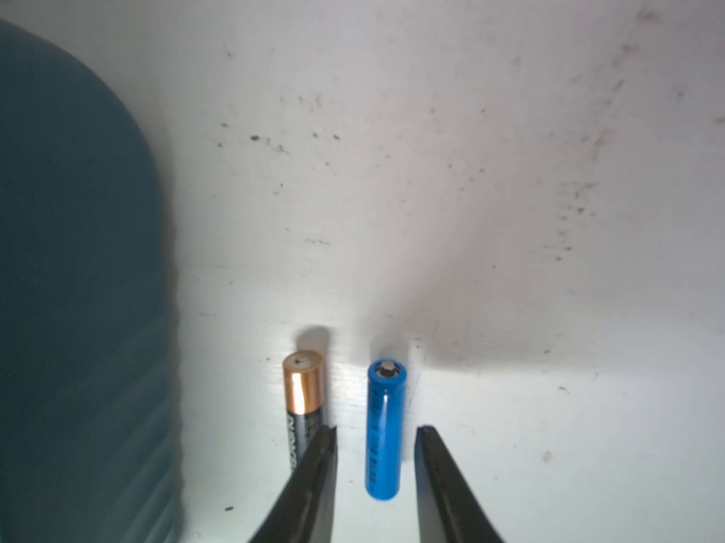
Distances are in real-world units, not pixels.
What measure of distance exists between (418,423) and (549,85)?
0.113 meters

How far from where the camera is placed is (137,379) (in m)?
0.095

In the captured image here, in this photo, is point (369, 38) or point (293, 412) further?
point (293, 412)

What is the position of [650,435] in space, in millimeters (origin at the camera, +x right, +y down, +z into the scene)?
(106, 56, 110)

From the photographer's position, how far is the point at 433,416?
116 mm

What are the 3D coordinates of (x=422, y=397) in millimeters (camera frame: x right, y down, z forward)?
(23, 44, 114)

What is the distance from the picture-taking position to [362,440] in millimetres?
122

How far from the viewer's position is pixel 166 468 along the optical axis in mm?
120

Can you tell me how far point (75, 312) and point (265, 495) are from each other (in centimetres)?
10.8

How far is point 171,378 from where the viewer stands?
0.398ft

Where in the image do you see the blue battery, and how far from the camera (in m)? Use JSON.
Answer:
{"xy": [384, 432], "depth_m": 0.106}

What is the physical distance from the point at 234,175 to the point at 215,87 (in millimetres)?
24

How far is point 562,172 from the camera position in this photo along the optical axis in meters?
0.090

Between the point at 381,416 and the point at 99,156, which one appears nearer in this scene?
the point at 99,156

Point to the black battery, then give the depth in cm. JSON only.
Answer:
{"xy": [303, 399], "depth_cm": 10.4}

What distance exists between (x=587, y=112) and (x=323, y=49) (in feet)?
0.252

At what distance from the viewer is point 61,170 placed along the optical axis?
2.51 inches

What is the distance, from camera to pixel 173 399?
0.124m

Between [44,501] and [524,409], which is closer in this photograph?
[44,501]
